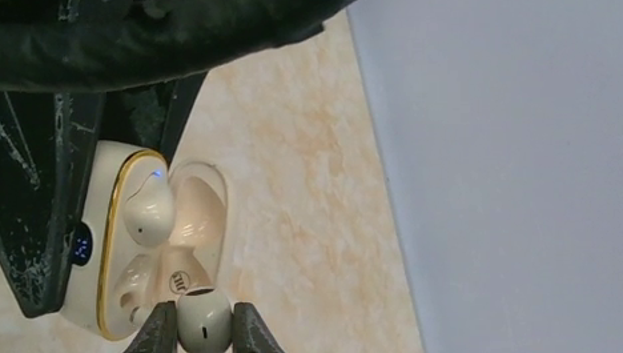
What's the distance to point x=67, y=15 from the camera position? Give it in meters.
0.120 meters
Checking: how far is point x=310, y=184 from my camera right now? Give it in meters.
0.601 meters
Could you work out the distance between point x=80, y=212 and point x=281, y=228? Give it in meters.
0.418 meters
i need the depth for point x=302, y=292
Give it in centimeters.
55.7 centimeters
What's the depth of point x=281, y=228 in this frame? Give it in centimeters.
55.6 centimeters
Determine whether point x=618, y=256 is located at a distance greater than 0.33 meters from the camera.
yes
